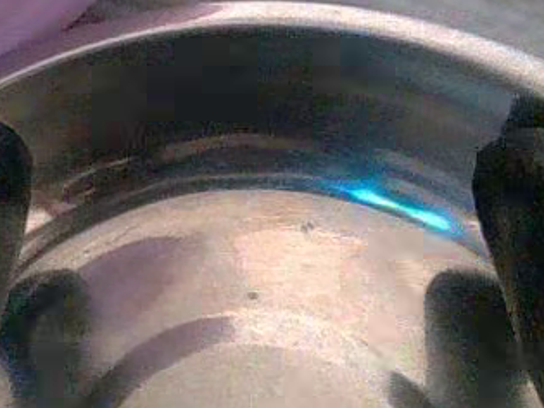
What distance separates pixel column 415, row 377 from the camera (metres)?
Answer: It's 0.106 m away.
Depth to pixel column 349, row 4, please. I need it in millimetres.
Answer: About 140 mm.
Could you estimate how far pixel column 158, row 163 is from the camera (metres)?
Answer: 0.118 m, roughly.
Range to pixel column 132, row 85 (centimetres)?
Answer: Roughly 10.8 cm.
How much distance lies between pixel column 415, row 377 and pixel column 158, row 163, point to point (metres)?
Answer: That's roughly 0.052 m.
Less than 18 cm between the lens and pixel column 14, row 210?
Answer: yes
